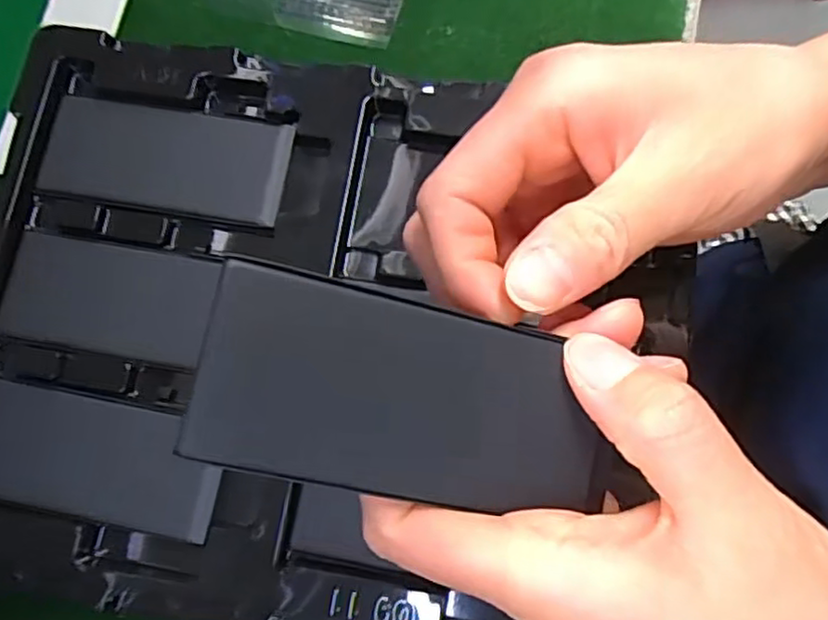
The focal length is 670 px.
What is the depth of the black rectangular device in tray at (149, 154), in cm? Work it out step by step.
Edge pixels: (48, 140), (285, 179)
Actual size ≈ 9.7 cm
Size in the image = sqrt((285 - 48)^2 + (179 - 140)^2) = 240 px
Depth = focal length * actual size / size in the image = 670 * 9.7 / 240 = 27.1 cm
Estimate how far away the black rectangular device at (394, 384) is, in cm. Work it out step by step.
Edge pixels: (198, 362), (610, 452)
Actual size ≈ 9.6 cm
Size in the image = sqrt((610 - 198)^2 + (452 - 362)^2) = 422 px
Depth = focal length * actual size / size in the image = 670 * 9.6 / 422 = 15.2 cm
